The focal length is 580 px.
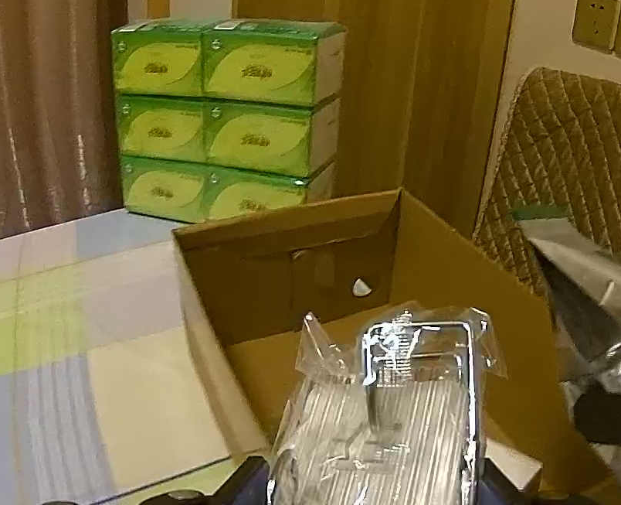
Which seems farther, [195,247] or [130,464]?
[195,247]

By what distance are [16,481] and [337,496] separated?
35.3 centimetres

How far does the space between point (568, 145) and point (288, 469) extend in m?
0.791

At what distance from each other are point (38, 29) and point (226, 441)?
1.260 meters

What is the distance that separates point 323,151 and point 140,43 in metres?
0.248

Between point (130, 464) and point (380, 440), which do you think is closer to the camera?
point (380, 440)

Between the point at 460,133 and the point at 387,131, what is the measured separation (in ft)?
0.533

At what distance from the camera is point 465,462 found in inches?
4.96

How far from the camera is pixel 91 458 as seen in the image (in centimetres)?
39.6

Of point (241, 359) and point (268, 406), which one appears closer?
point (268, 406)

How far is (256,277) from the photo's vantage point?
1.592 ft

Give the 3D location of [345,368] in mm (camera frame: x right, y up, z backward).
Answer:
(9, -31, -154)

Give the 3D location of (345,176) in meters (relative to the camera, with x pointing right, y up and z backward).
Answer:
(0.053, 0.118, -0.892)

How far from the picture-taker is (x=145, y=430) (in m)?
0.424

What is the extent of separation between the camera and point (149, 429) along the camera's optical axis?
424mm

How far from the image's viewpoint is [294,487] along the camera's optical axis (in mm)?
131

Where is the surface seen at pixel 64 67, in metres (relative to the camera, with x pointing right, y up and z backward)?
(-0.628, 0.481, -1.326)

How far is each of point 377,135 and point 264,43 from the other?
0.357 meters

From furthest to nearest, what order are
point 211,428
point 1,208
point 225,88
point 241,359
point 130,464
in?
point 1,208
point 225,88
point 241,359
point 211,428
point 130,464

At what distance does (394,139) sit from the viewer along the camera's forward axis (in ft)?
2.982

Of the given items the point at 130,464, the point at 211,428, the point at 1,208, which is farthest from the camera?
the point at 1,208

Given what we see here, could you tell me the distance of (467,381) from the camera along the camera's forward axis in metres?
0.143

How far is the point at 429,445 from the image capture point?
5.20 inches
